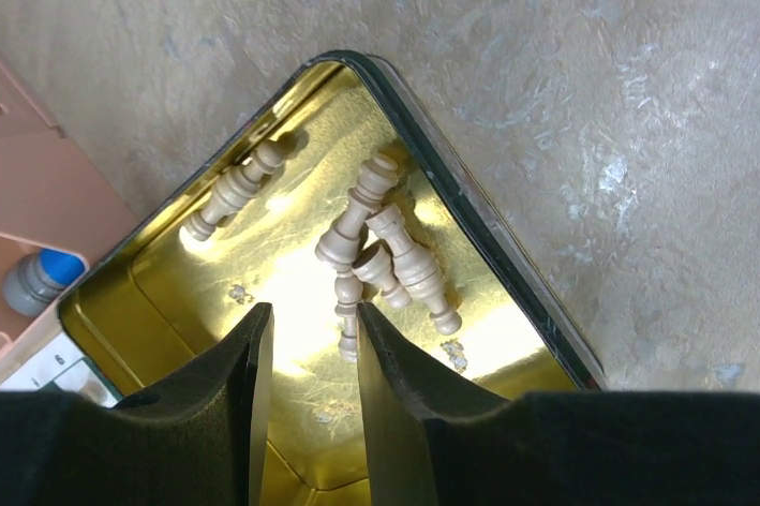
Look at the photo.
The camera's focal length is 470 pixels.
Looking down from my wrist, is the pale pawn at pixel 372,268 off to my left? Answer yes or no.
No.
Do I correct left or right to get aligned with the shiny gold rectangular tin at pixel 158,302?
left
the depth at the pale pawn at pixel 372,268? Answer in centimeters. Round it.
19
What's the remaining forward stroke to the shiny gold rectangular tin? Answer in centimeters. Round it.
6
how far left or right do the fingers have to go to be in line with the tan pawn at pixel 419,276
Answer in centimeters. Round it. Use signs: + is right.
4
